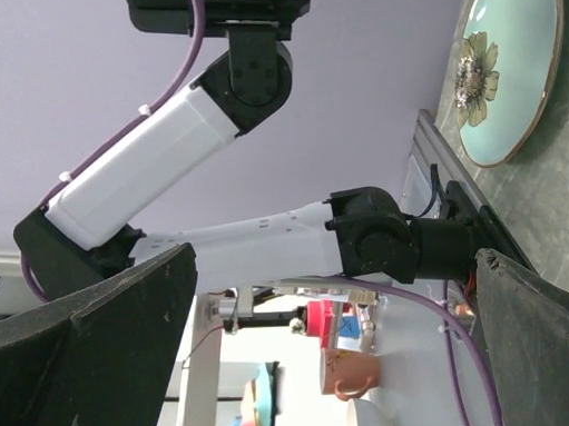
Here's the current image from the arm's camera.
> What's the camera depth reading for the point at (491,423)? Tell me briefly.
Estimated at 41.9 centimeters.
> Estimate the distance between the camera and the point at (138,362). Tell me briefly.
Around 11.6 centimeters.
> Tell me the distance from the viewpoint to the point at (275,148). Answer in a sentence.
The camera is 75.4 centimeters from the point at (275,148).
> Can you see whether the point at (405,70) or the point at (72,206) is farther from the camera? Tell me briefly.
Probably the point at (405,70).
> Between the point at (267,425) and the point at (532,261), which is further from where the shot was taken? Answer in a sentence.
The point at (267,425) is further.
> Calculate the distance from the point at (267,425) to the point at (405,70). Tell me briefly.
261.8 centimeters
